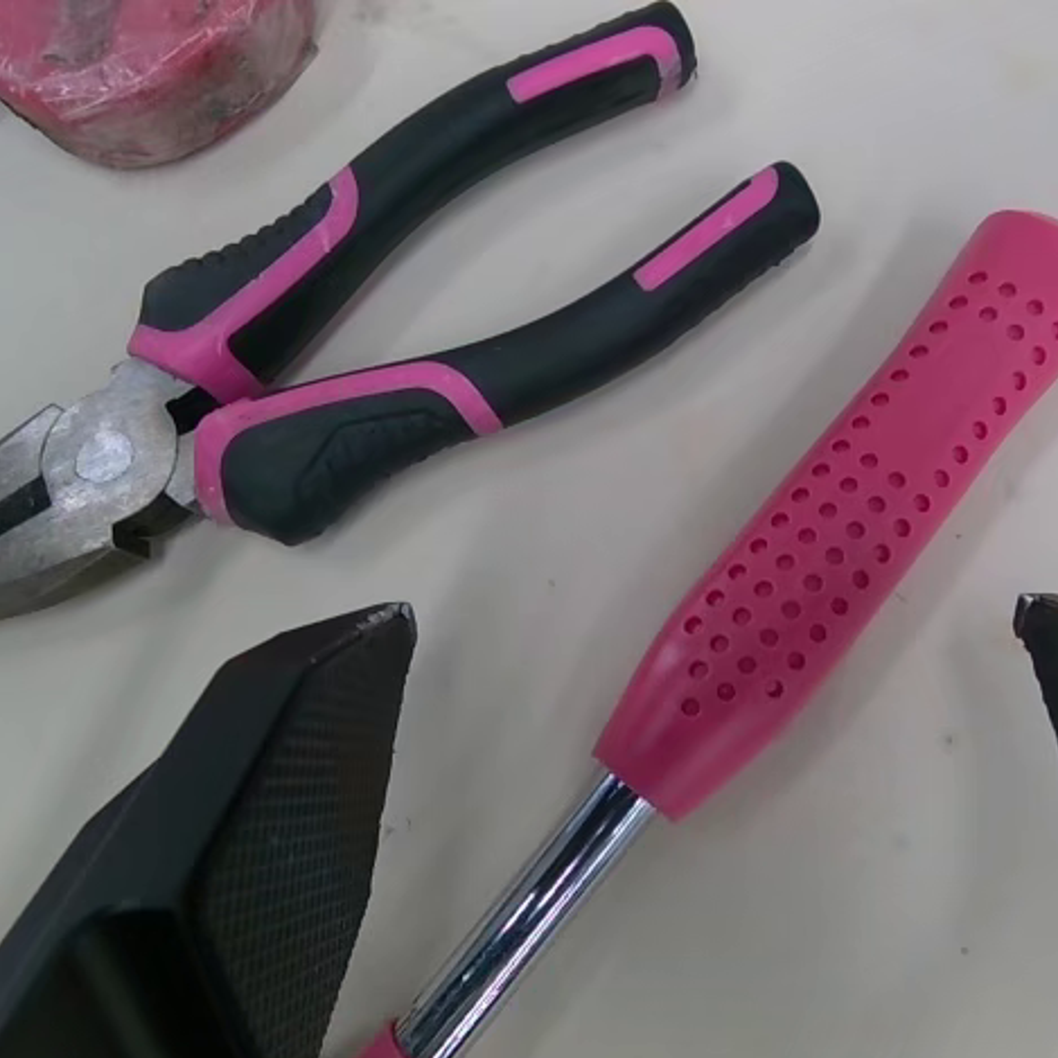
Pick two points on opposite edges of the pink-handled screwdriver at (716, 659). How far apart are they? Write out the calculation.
Physical size ~ 2.1 cm
Edges: (668, 621), (791, 719)
Size in the image = sqrt((791 - 668)**2 + (719 - 621)**2) = 157 px
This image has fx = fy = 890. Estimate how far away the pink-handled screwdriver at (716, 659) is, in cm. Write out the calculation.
Depth = focal length * physical size / size in the image = 890 * 2.1 / 157 = 11.9 cm
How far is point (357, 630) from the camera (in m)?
0.087
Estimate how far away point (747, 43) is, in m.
0.158
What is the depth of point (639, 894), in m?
0.122
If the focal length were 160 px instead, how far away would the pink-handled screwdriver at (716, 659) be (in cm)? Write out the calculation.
Depth = focal length * physical size / size in the image = 160 * 2.1 / 157 = 2.1 cm
